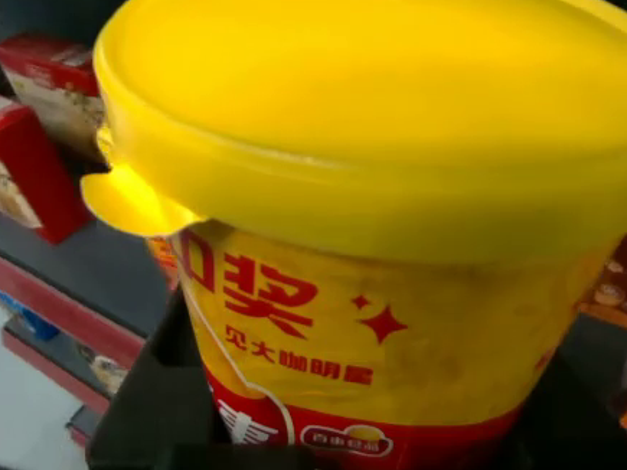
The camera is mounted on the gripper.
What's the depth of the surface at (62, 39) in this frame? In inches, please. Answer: 23.1 in
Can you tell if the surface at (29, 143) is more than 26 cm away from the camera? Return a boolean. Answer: true
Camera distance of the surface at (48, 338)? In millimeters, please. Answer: 907 mm
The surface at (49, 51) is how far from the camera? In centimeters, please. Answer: 56.3 cm
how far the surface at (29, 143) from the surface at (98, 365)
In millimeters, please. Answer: 436 mm
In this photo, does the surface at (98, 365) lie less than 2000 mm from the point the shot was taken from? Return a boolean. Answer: true
